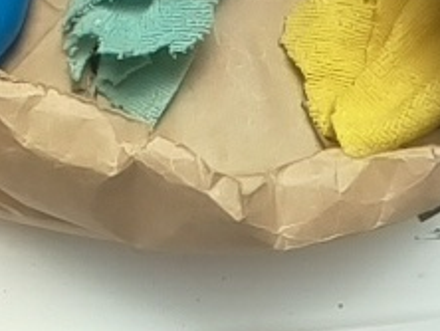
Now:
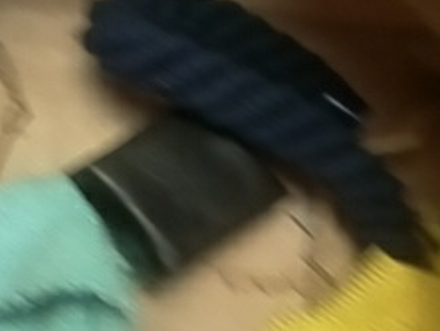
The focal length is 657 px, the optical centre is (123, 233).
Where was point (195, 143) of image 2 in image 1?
out of view
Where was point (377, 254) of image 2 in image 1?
out of view
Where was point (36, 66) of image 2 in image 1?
out of view
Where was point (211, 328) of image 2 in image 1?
[250, 21]
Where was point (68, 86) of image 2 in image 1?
out of view
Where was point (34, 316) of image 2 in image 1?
out of view
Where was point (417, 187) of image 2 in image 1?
out of view
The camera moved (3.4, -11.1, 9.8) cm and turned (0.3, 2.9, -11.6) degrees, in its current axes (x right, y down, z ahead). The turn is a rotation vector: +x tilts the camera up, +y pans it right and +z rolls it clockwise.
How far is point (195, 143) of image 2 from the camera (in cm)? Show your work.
In image 1: out of view, so can't triangulate
Depth by eye ~ 17.6 cm
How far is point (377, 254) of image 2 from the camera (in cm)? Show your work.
In image 1: out of view, so can't triangulate
Depth by eye ~ 18.4 cm
